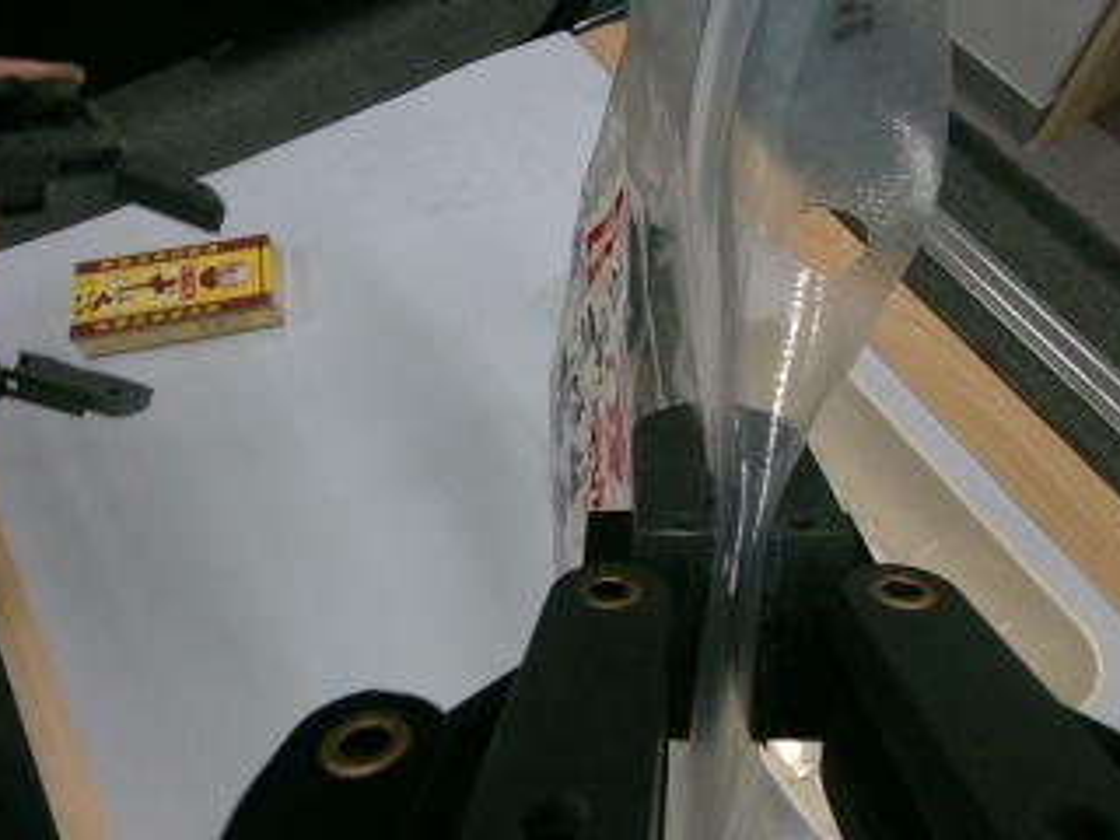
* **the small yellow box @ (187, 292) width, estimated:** 6.1 centimeters
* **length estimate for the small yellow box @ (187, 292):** 12.4 centimeters
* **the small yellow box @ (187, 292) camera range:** 47.5 centimeters
